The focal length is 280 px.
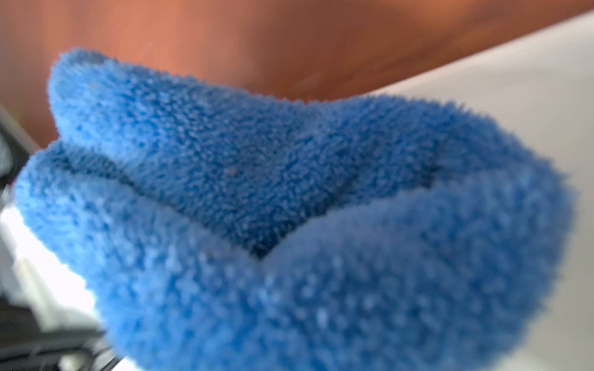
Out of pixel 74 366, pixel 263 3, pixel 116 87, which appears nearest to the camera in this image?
pixel 116 87

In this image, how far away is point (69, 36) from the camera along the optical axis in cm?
15.1

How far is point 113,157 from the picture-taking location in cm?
6.3

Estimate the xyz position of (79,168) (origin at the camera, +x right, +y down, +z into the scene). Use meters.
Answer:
(-0.053, -0.004, 0.064)

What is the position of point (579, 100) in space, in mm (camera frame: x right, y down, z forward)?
(62, -17, 65)

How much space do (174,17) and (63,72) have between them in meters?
0.060

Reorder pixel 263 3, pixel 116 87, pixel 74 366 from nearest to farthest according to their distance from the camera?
pixel 116 87
pixel 263 3
pixel 74 366

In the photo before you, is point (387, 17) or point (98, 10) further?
point (98, 10)

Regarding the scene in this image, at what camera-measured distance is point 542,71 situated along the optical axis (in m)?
0.067

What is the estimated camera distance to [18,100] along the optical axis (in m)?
0.211

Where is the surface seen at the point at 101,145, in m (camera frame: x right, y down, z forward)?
(-0.047, -0.009, 0.063)

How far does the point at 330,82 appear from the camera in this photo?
3.60 inches

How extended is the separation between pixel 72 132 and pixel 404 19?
0.088 m

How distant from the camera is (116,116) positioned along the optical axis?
0.204ft

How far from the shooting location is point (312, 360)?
0.054 meters

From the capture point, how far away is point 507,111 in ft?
0.243

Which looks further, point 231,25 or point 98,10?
point 98,10

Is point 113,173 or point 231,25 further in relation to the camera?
point 231,25

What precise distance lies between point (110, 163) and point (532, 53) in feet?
0.330

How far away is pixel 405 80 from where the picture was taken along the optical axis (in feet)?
0.265

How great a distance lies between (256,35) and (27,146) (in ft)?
0.852

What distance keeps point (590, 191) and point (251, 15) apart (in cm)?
10.5
